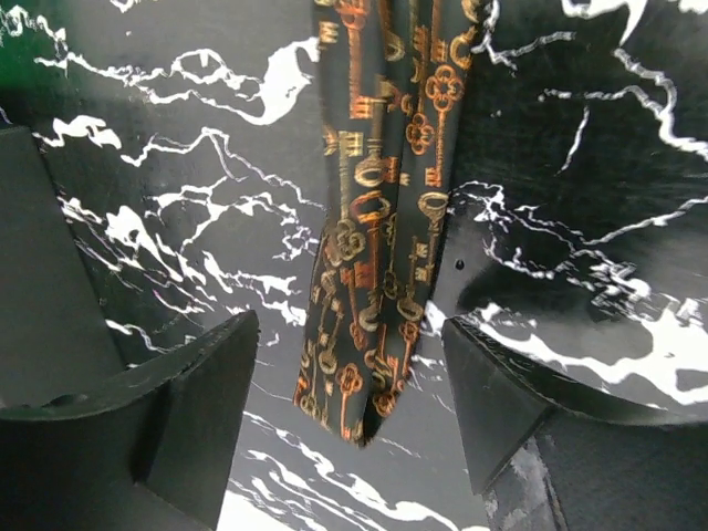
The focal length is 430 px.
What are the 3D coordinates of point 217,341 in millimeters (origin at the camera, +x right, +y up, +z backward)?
(-36, -19, -112)

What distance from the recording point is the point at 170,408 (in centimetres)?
7.9

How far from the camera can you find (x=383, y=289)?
0.15m

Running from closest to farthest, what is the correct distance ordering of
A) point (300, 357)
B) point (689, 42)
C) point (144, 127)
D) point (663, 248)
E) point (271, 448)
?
point (689, 42) < point (663, 248) < point (144, 127) < point (300, 357) < point (271, 448)

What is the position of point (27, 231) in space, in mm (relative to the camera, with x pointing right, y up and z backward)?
(-191, 22, -247)

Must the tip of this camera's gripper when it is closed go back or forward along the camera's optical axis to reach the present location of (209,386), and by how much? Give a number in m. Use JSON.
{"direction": "back", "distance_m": 0.049}

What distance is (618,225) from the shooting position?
4.57 inches

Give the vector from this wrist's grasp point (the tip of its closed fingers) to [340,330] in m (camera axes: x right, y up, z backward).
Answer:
(-0.004, -0.002, -0.006)

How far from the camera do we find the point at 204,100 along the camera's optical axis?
16.6 cm

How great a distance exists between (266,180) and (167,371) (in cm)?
9.8

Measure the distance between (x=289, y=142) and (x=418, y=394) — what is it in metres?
0.12

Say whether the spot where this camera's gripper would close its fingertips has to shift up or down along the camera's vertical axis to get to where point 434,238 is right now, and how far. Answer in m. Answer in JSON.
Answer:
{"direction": "up", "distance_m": 0.029}

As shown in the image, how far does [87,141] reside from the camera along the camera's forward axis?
0.22m

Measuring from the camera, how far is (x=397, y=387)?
0.18 metres

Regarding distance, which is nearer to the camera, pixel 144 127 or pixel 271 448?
pixel 144 127

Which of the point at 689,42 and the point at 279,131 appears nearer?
the point at 689,42

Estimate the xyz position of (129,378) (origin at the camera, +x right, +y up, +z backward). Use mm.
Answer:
(-46, -22, -87)

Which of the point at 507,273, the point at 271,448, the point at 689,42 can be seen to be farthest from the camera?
the point at 271,448

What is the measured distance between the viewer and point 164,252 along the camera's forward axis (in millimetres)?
230

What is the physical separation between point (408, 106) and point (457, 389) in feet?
0.28

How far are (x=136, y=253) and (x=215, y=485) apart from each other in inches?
6.96

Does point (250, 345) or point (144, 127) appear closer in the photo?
point (250, 345)

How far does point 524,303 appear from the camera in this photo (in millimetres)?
141

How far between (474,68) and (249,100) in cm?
8.2

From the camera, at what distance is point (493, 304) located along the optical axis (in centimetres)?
14.7

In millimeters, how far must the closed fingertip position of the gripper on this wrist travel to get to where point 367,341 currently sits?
9
